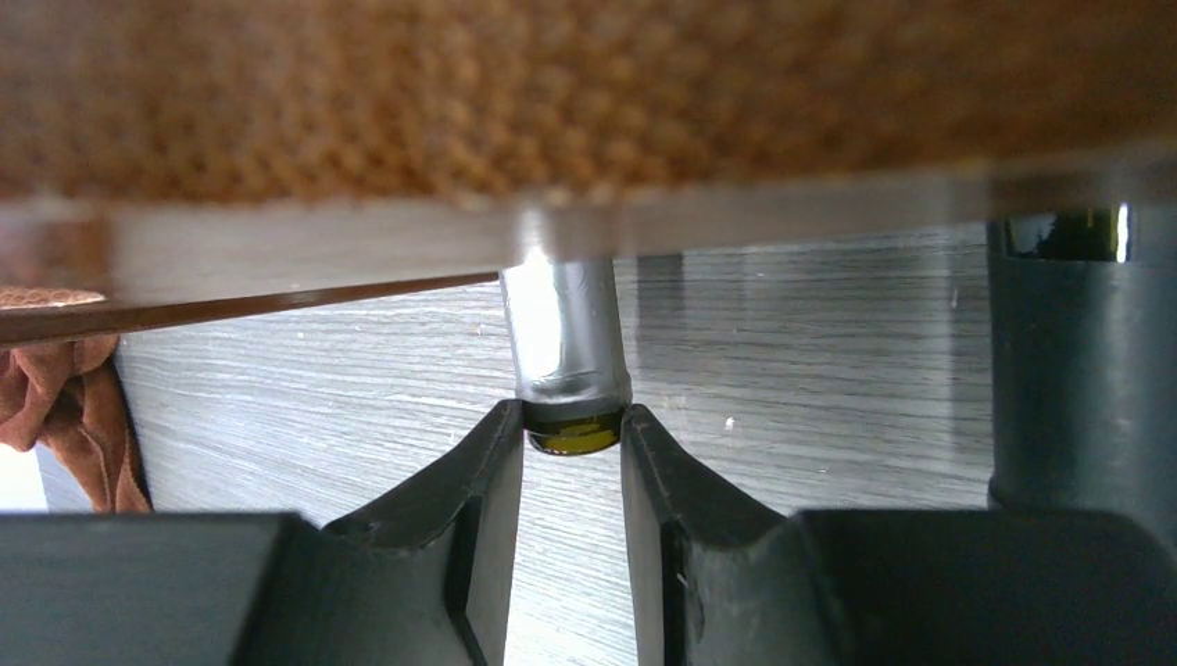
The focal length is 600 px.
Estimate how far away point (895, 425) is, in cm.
14.1
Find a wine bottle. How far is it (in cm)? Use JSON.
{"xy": [562, 333], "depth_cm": 13.1}
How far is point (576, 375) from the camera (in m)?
0.13
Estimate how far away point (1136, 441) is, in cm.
8.3
